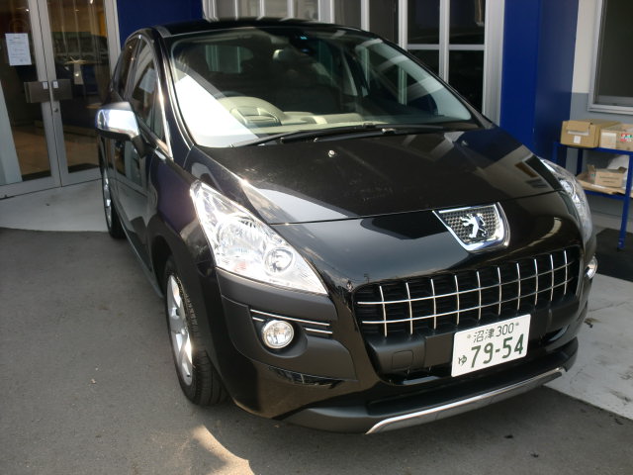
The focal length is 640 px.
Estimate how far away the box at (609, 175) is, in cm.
464.7
